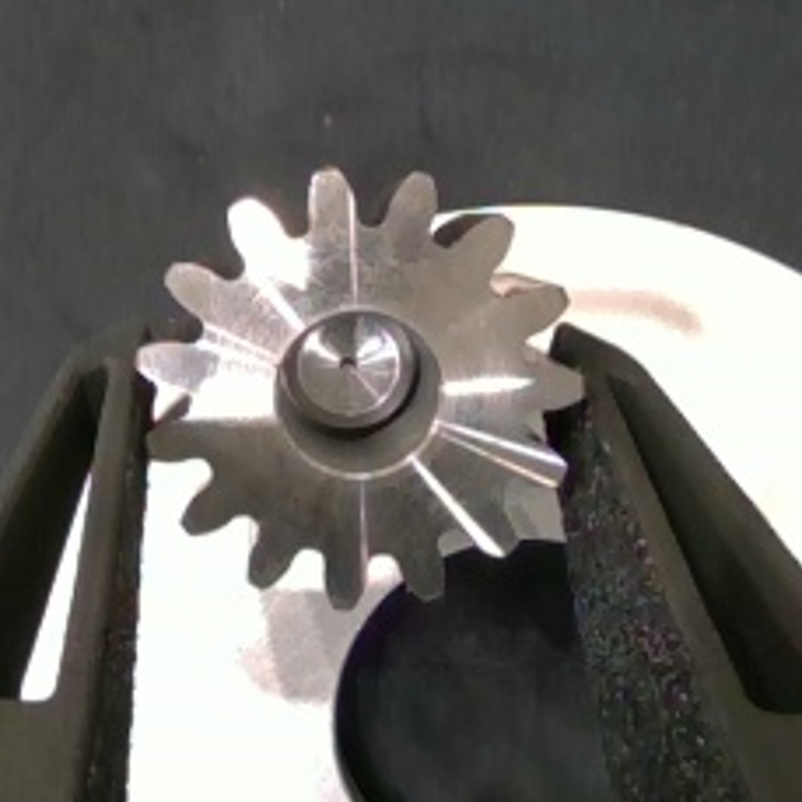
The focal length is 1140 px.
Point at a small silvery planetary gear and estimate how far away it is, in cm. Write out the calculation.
Location: (365, 379)
Endpoints: (326, 172), (388, 556)
Span in the image = √((388 - 326)² + (556 - 172)²) = 389 px
True span ≈ 3.7 cm
Distance = focal length · true span / span in the image = 1140 · 3.7 / 389 = 10.8 cm
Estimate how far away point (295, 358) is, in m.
0.110
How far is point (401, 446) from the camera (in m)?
0.110
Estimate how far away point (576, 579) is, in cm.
11.3
